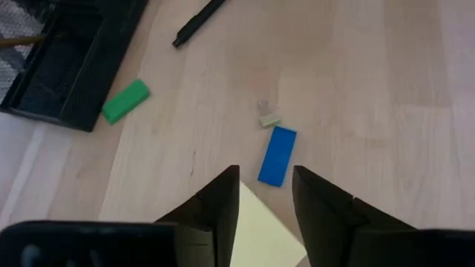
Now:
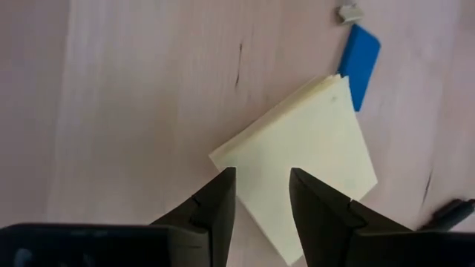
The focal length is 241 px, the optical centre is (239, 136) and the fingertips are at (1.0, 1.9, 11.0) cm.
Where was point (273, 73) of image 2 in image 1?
[215, 165]
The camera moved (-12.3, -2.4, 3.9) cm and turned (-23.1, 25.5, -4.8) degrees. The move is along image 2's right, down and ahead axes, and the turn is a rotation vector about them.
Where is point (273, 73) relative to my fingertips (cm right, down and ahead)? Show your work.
In image 1: (215, 165)
Lens distortion: small
With the camera's turn undone = (215, 165) rotated by (23.1, -25.5, 4.8) degrees = (90, 53)
Shift in x = 90 - 273 = -183 px
Pixels from centre = 90 - 239 = -149 px
Depth = (focal length * move right - pixels from centre * move ahead) / shift = (241 * (-12.3) - (-149) * 3.9) / (-183) = (-2964.3 - (-581.1)) / (-183) = -2383.2 / (-183) = 13.0 cm
Right of the camera = (x - centre x) * depth / focal length = (273 - 239) * 13.0 / 241 = 1.8 cm
Down from the camera = (y - centre y) * depth / focal length = (73 - 136) * 13.0 / 241 = -3.4 cm
Offset = (right, down, depth) - fingertips = (1.8, -3.4, 13.0) - (1.0, 1.9, 11.0) = (0.8, -5.3, 2.0) cm
Between the fingers? no
